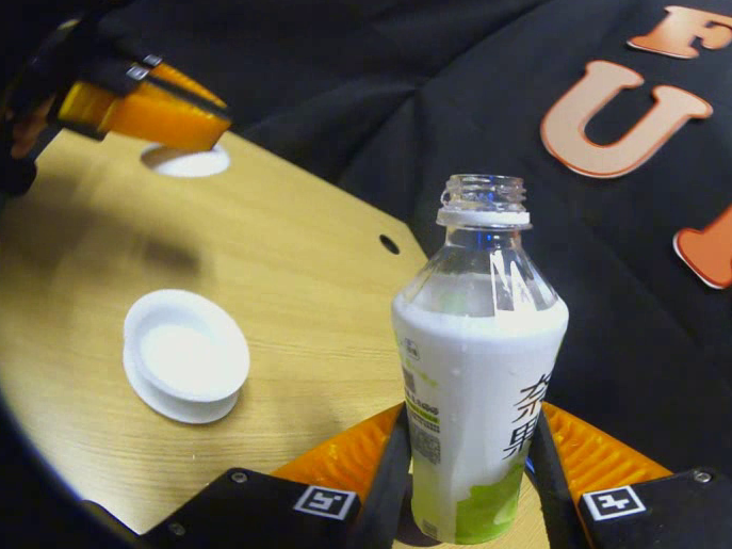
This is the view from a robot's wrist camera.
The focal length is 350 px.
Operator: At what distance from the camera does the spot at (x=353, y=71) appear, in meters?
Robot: 0.695
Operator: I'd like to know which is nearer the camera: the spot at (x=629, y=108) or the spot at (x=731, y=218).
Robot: spot at (x=731, y=218)
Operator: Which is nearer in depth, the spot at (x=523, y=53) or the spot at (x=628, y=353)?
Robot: spot at (x=628, y=353)
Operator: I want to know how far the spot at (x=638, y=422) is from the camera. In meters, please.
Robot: 0.292
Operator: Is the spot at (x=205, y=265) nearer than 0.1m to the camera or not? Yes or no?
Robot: no
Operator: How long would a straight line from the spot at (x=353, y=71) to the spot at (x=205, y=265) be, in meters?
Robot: 0.670
